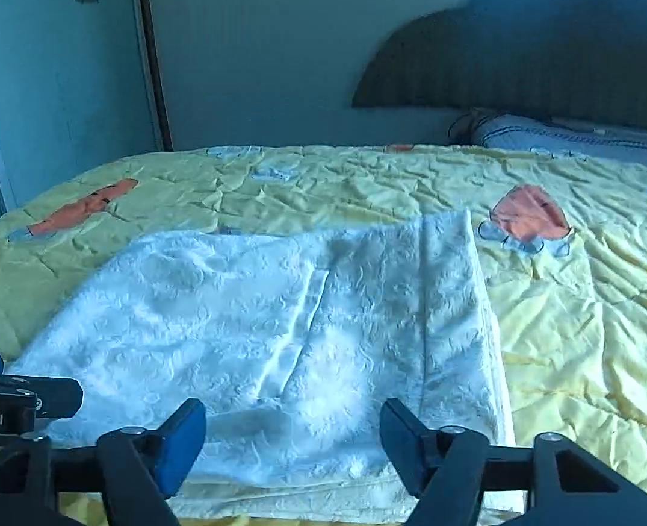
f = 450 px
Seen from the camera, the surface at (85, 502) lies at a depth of 16.4 cm.
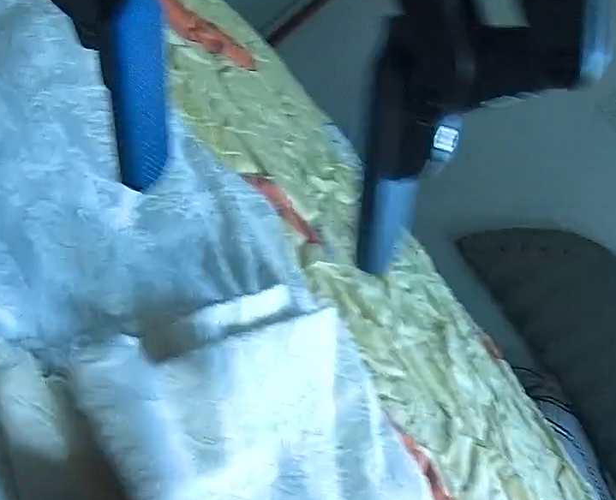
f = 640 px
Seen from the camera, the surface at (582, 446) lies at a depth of 110.8 cm.
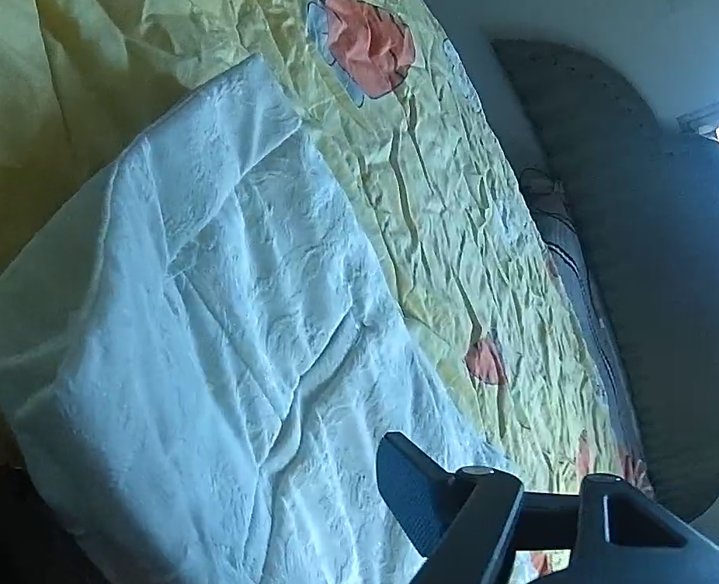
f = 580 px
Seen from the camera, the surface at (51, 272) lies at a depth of 10.0 cm.
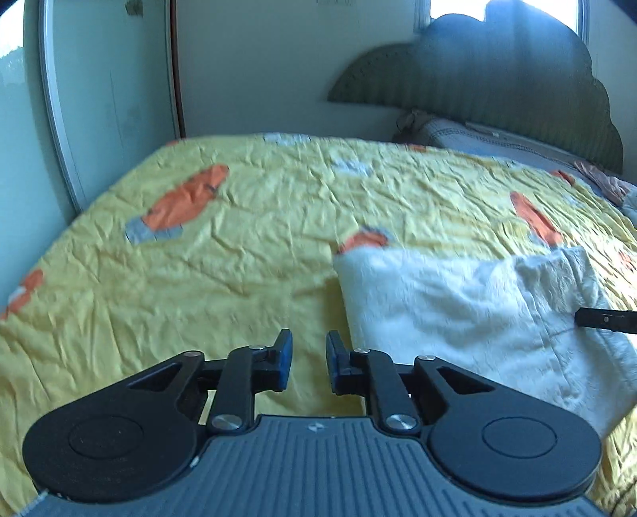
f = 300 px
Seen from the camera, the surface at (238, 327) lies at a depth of 23.7 cm.
